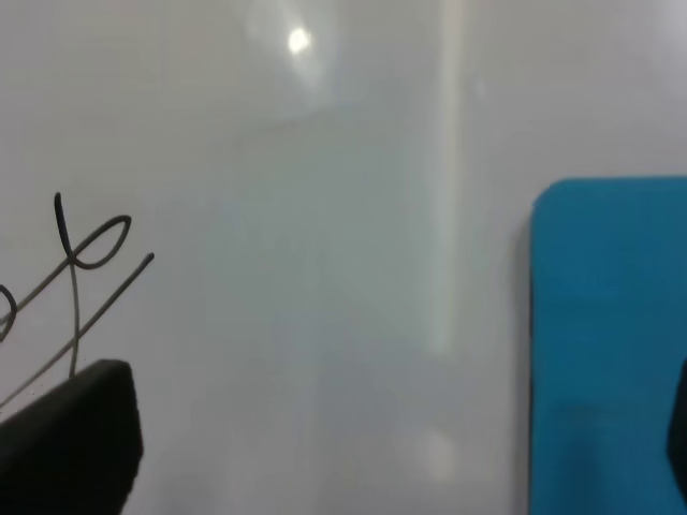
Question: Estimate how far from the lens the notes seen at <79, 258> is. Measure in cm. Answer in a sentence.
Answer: The notes seen at <79, 258> is at a depth of 28 cm.

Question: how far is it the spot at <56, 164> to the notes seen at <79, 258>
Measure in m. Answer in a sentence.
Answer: distance from the spot at <56, 164> to the notes seen at <79, 258> is roughly 0.05 m

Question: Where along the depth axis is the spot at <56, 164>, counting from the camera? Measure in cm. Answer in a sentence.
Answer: The z-distance from the camera to the spot at <56, 164> is 29 cm.

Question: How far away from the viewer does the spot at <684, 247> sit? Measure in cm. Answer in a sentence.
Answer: The spot at <684, 247> has a depth from the camera of 20 cm.

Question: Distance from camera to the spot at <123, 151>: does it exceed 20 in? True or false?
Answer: False

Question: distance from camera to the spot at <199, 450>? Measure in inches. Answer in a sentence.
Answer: The distance between the lens and the spot at <199, 450> is 10 in.

